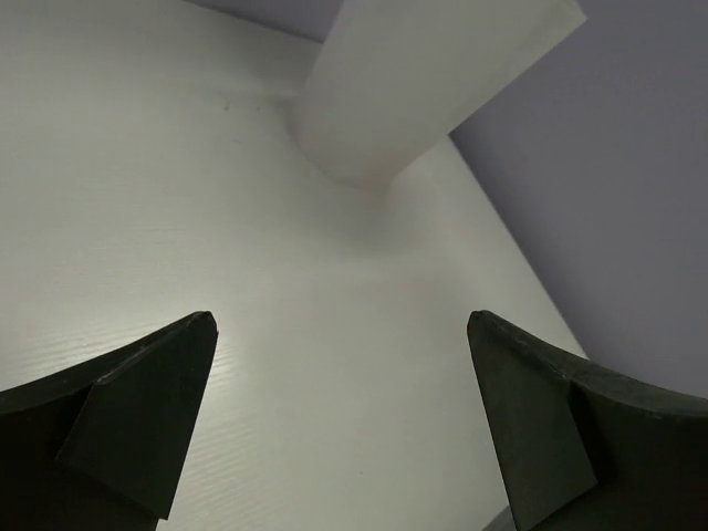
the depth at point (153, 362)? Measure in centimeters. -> Roughly 10.8 centimeters.
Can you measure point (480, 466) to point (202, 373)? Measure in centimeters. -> Around 37.0 centimeters.
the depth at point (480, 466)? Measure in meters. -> Maybe 0.426 meters.
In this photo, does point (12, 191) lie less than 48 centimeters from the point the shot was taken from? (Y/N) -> Y.
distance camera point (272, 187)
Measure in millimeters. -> I'd estimate 467 millimeters.
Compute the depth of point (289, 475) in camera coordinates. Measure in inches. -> Maybe 12.5 inches.
